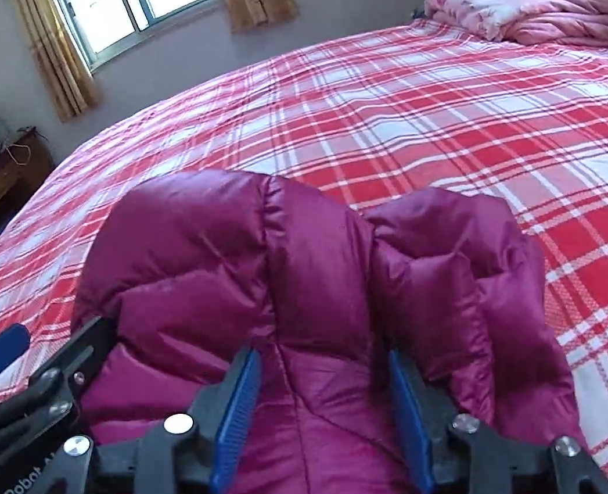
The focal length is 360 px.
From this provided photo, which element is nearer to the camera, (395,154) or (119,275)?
(119,275)

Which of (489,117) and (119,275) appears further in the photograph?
(489,117)

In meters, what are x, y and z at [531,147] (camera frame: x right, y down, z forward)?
(0.216, -0.098, 0.283)

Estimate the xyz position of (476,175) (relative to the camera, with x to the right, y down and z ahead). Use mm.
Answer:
(146, -62, 276)

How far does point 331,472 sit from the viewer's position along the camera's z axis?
8.7 centimetres

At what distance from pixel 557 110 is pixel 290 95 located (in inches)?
17.99

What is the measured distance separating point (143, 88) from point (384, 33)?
1558 mm

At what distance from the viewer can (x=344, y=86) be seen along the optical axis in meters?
0.569

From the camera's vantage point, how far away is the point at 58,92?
168.2cm

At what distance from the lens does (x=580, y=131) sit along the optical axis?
0.926 ft

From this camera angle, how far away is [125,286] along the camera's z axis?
0.131 meters

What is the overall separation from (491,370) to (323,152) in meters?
0.327

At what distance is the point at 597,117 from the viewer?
0.294 m

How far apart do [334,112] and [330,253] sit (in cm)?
40.3

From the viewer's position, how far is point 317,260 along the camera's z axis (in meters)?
0.117

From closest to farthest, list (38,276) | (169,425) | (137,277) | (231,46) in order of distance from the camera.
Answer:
1. (169,425)
2. (137,277)
3. (38,276)
4. (231,46)

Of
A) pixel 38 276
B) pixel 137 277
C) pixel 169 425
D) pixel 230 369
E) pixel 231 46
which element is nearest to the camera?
pixel 169 425

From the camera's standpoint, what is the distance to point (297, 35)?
173.8 centimetres

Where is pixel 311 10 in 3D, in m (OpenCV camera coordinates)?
(0.028, -1.293, 1.645)

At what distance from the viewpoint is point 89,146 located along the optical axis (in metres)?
1.094

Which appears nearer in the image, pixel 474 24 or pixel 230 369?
pixel 230 369

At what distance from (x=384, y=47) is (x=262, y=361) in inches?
34.33

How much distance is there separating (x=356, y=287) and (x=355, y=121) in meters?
0.358
